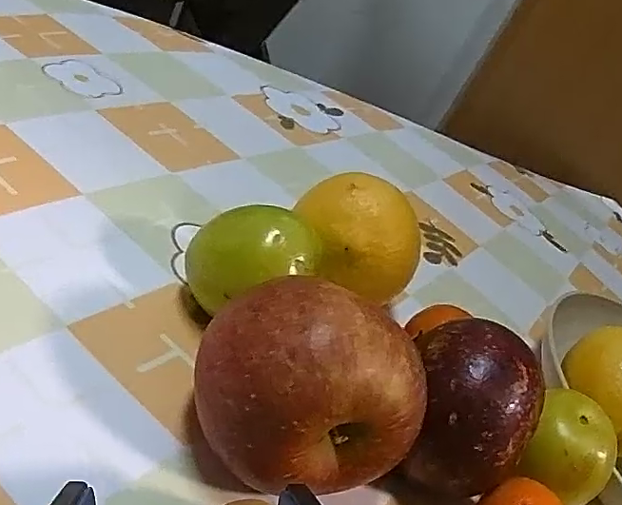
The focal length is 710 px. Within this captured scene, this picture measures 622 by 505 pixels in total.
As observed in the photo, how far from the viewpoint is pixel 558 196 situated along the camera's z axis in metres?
0.627

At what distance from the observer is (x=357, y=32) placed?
1307mm

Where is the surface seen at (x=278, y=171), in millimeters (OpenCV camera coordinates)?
(-17, -42, 374)

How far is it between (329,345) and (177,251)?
11.4cm

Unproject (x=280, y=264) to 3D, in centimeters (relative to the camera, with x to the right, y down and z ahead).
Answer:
(-1.0, 0.4, 23.6)

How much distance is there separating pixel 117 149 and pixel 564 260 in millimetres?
332

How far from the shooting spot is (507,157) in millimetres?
745

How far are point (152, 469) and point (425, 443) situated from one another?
83 millimetres

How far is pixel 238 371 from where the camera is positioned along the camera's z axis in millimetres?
180

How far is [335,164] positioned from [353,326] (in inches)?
9.61

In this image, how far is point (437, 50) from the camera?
1297mm

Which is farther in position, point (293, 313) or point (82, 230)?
point (82, 230)

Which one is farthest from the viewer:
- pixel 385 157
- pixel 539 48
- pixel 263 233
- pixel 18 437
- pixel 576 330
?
pixel 539 48

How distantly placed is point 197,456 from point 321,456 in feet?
0.132

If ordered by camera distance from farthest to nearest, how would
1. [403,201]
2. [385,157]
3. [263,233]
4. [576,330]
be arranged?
1. [385,157]
2. [576,330]
3. [403,201]
4. [263,233]

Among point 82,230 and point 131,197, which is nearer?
point 82,230

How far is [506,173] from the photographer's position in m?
0.593

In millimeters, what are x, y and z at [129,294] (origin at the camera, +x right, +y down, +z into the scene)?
(-63, 14, 243)

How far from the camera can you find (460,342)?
0.222 metres

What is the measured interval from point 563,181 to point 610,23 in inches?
7.08

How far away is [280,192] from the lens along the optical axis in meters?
0.357

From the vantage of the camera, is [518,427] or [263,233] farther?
[263,233]

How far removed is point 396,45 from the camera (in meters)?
1.303
